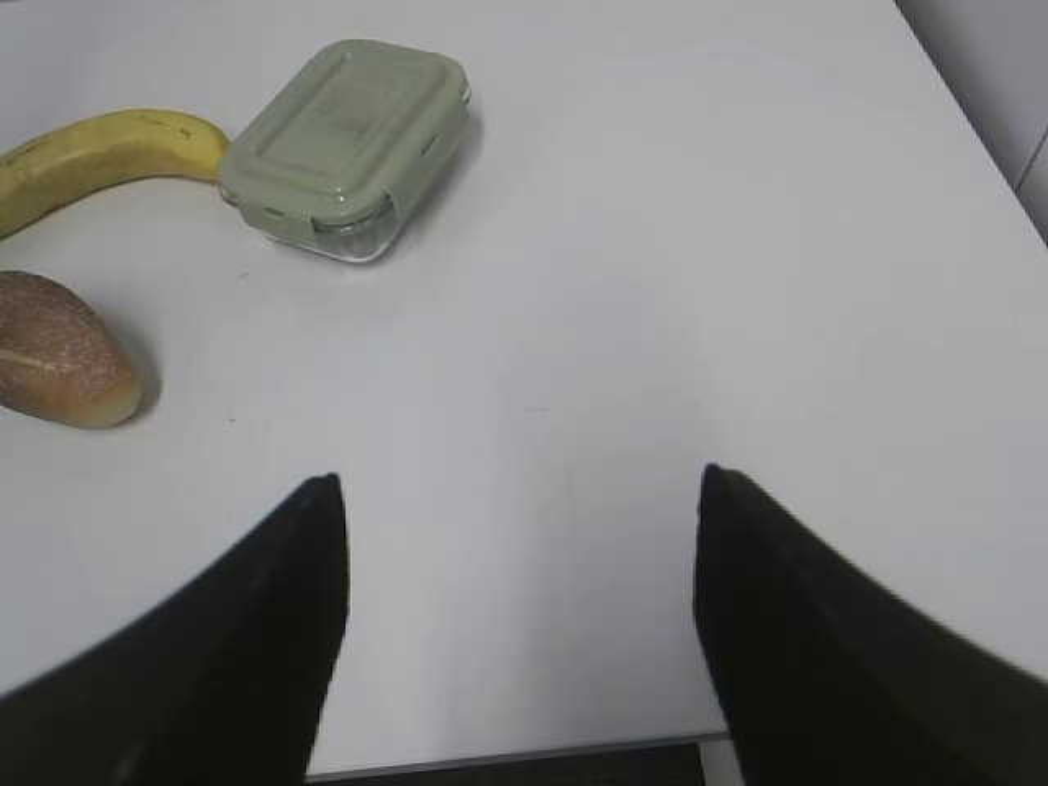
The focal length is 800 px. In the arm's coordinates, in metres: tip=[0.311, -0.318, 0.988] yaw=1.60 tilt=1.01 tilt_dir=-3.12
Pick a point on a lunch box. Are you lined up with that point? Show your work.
Lunch box: pixel (347, 146)
Going straight down, the gripper lands at: (509, 754)
Error right in the image ≈ -0.084 m
Error up in the image ≈ 0.290 m
Image right, in the arm's axes = (cos(yaw), sin(yaw)) = (cos(1.60), sin(1.60)) = (-0.029, 1.000)
Image up, in the arm's axes = (-sin(yaw), cos(yaw)) = (-1.000, -0.029)
Move = error right × image right + error up × image up = -0.084 × (-0.029, 1.000) + 0.290 × (-1.000, -0.029) = (-0.288, -0.092) m
Goal = tip + move = (0.311, -0.318) + (-0.288, -0.092) = (0.023, -0.410) m
Length of the move = √((-0.288)² + (-0.092)²) = 0.302 m
Lined up (within 0.02 m)? 0.302 ≥ 0.02, so no
